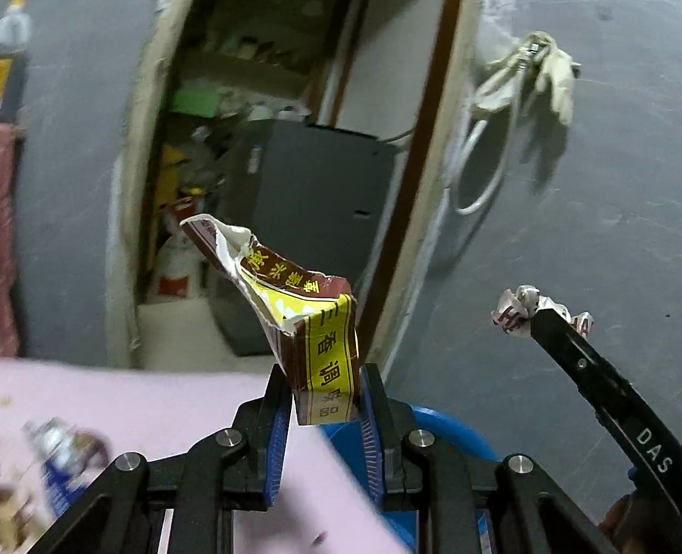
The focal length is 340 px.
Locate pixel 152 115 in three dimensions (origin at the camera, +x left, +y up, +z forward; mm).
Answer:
(353, 314, 512)

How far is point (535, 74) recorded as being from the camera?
1.998ft

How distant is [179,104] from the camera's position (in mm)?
1358

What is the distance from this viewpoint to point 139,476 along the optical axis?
56 millimetres

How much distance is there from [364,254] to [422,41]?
37.20 inches

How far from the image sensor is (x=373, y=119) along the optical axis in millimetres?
1405

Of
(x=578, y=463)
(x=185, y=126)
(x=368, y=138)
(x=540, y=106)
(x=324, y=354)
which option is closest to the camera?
(x=324, y=354)

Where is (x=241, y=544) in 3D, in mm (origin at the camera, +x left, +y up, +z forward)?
(63, -176, 161)

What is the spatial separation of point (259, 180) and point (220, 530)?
102.8cm

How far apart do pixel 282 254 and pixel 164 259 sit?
702mm

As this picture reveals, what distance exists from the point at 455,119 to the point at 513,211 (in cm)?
27.9

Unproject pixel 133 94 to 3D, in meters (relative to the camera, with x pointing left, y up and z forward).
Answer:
(0.367, 0.335, 0.451)

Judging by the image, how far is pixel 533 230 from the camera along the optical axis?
0.707 metres

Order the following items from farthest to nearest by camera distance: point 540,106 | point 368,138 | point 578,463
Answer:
1. point 368,138
2. point 540,106
3. point 578,463

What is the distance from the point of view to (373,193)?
3.969 ft

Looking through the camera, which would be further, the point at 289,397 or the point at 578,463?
the point at 578,463

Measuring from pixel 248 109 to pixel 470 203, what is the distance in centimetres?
135.2

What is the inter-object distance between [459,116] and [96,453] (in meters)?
0.954

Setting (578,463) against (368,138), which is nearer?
(578,463)

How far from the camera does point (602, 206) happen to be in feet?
1.795

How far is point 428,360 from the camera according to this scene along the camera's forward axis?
977 mm

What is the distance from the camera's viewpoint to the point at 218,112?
1490mm
